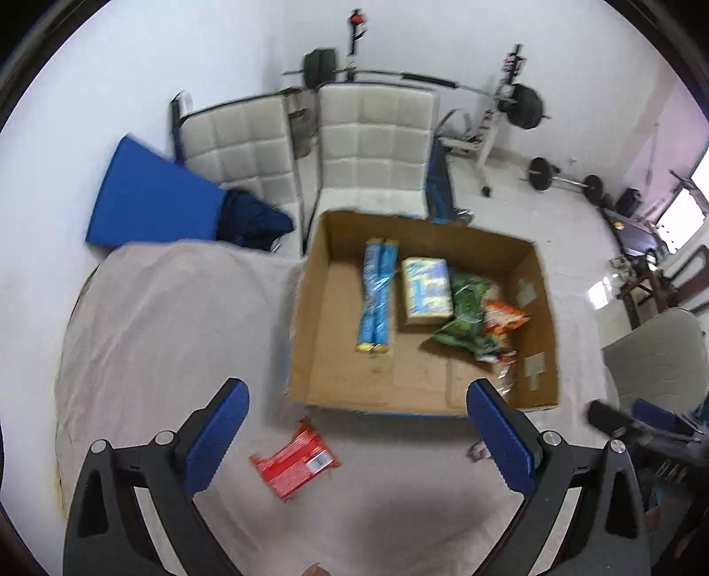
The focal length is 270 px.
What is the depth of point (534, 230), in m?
1.511
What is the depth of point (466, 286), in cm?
39.2
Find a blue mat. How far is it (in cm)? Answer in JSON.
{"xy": [146, 200], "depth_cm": 51.6}
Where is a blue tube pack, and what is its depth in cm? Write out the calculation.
Position in the image: (382, 297)
Edges: (371, 352), (382, 239)
Size in pixels = sqrt((382 - 371)^2 + (352 - 239)^2) = 114 px
Physical size: about 16.8 cm
Depth = focal length * physical size / size in pixels = 270 * 16.8 / 114 = 39.8 cm
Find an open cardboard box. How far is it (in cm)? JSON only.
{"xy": [310, 328], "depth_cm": 36.2}
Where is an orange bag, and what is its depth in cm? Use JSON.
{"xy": [503, 321], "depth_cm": 35.5}
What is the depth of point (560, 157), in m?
1.663
